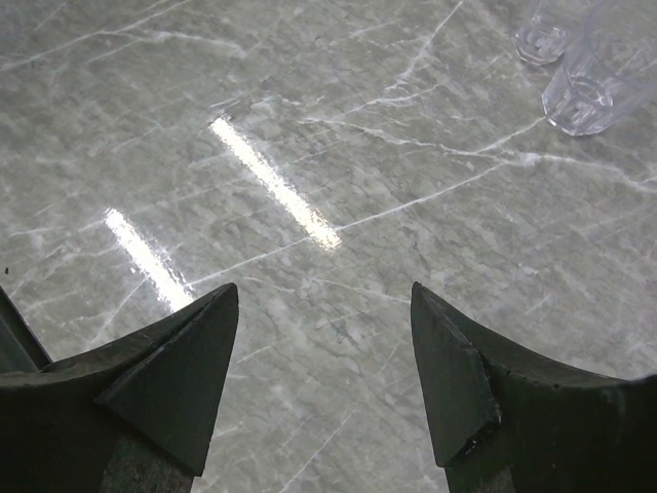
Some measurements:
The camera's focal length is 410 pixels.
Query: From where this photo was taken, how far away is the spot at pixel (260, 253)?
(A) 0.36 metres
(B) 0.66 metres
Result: (A)
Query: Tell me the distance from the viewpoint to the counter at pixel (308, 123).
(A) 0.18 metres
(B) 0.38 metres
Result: (B)
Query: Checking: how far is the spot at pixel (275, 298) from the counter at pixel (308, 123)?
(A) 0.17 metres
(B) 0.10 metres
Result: (A)
